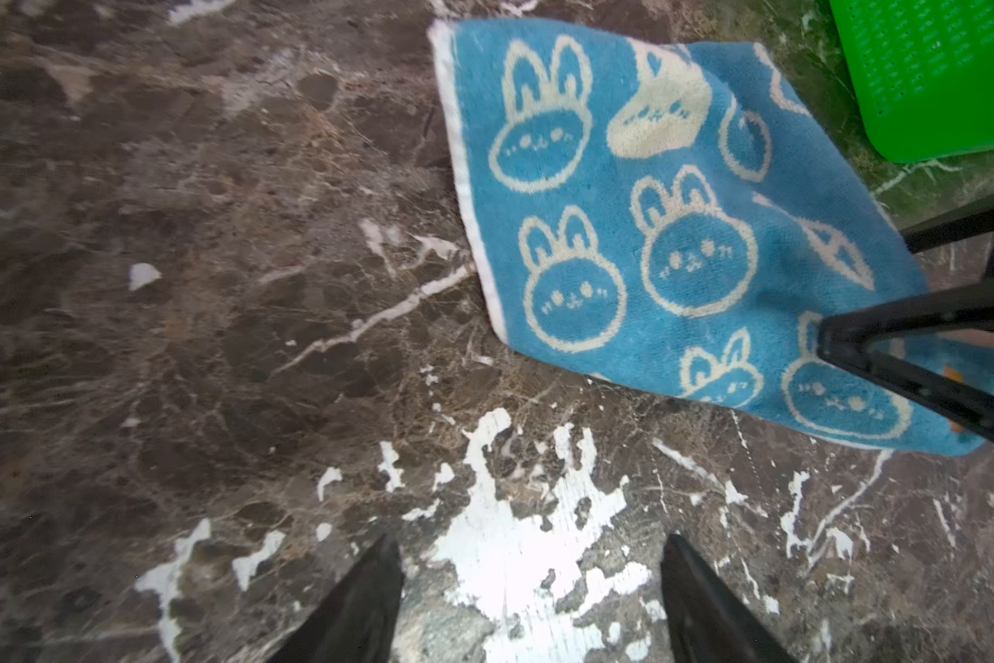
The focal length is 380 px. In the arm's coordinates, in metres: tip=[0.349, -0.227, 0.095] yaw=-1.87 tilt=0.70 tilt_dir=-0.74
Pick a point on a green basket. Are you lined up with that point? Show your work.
Green basket: pixel (966, 72)
Where the gripper would land if lowered vertically: (460, 486)
Gap right in the image ~ 0.300 m
Gap up in the image ~ 0.226 m
Image right, in the arm's axes = (cos(yaw), sin(yaw)) = (cos(-1.87), sin(-1.87)) = (-0.295, -0.956)
Image up, in the arm's axes = (-sin(yaw), cos(yaw)) = (0.956, -0.295)
Move = gap right * image right + gap up * image up = 0.300 * (-0.295, -0.956) + 0.226 * (0.956, -0.295) = (0.128, -0.353) m
New position = tip + move = (0.349, -0.227) + (0.128, -0.353) = (0.477, -0.580) m
Distance to move = sqrt(0.128**2 + (-0.353)**2) = 0.375 m
Lined up (within 0.02 m)? 0.375 >= 0.02, so no
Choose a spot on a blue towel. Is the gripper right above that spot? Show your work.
Blue towel: pixel (676, 224)
Where the gripper would land if lowered vertically: (460, 486)
Gap right in the image ~ 0.092 m
Gap up in the image ~ 0.113 m
Image right, in the arm's axes = (cos(yaw), sin(yaw)) = (cos(-1.87), sin(-1.87)) = (-0.295, -0.956)
Image up, in the arm's axes = (-sin(yaw), cos(yaw)) = (0.956, -0.295)
Move = gap right * image right + gap up * image up = 0.092 * (-0.295, -0.956) + 0.113 * (0.956, -0.295) = (0.081, -0.121) m
New position = tip + move = (0.349, -0.227) + (0.081, -0.121) = (0.430, -0.348) m
Distance to move = sqrt(0.081**2 + (-0.121)**2) = 0.146 m
Lined up (within 0.02 m)? 0.146 >= 0.02, so no
